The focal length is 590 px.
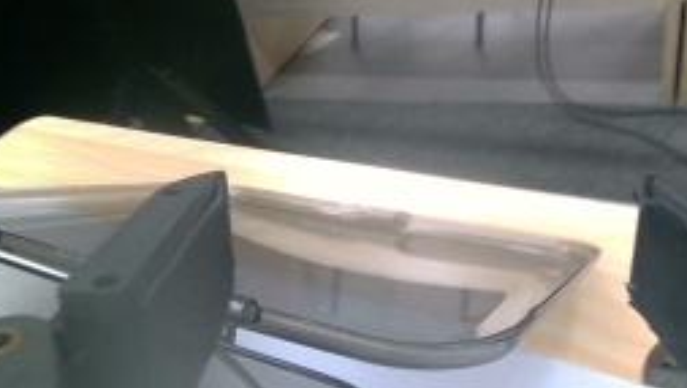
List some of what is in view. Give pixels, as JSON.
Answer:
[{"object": "lid", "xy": [351, 253]}]

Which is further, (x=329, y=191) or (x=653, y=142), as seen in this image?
(x=653, y=142)

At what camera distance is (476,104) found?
4.967 ft

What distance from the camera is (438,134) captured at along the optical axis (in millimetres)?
1471

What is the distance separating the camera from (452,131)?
146.0 centimetres

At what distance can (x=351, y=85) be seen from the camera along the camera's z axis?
5.765ft

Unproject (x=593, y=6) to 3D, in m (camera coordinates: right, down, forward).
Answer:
(0.534, -0.400, 1.209)

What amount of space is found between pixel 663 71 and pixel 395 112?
665mm

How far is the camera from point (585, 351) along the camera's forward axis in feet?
0.758

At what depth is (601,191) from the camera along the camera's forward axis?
3.856 feet

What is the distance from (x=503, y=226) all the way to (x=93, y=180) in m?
0.282

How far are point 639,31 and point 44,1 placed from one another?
147.3 centimetres

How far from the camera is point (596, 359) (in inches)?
8.94

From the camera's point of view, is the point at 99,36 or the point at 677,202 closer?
the point at 677,202

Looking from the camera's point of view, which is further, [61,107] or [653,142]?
[61,107]

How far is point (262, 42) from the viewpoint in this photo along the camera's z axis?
1.878 metres

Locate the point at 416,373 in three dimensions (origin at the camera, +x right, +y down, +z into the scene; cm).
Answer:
(2.7, 6.5, 21.7)

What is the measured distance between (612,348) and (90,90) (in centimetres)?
143.9
